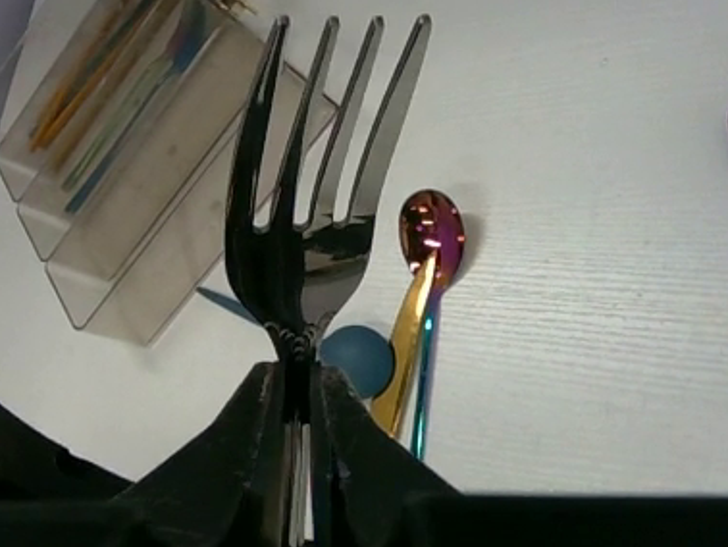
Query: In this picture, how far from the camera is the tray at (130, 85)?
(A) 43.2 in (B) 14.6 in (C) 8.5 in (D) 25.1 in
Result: (D) 25.1 in
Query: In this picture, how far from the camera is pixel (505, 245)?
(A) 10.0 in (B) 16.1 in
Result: (B) 16.1 in
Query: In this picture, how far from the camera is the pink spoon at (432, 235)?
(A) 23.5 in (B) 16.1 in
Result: (B) 16.1 in
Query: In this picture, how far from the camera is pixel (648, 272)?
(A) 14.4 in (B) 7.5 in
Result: (A) 14.4 in
